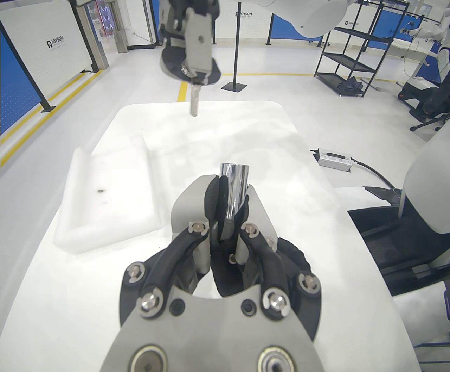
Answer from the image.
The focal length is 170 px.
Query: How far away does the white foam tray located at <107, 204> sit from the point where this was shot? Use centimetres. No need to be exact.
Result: The depth is 33 cm.
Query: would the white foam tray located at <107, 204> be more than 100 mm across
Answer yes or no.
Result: yes
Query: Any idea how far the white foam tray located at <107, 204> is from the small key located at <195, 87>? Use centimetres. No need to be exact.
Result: Roughly 29 cm.
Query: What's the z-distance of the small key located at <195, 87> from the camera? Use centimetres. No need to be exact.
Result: It's roughly 16 cm from the lens.
